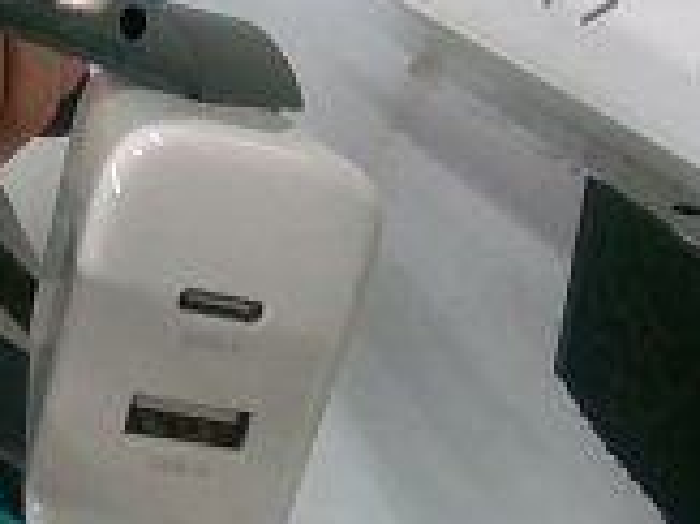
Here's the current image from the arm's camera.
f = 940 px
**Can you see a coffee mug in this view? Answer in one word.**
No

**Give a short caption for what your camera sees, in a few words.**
White USB charger up close

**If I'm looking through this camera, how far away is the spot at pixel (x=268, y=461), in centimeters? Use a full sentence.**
Along the camera's viewing axis, the spot at pixel (x=268, y=461) is 8.9 cm out.

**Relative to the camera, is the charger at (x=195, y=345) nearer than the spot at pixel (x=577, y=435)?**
yes

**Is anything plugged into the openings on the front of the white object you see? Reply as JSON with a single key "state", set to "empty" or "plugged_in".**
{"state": "empty"}

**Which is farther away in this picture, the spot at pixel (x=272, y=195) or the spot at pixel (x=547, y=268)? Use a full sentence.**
Of the spot at pixel (x=272, y=195) and the spot at pixel (x=547, y=268), the more remote from the camera is the spot at pixel (x=547, y=268).

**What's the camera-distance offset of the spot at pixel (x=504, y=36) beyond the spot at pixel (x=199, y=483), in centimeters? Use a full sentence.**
Behind the spot at pixel (x=199, y=483), at a greater camera distance, sits the spot at pixel (x=504, y=36), by 11.4 cm.

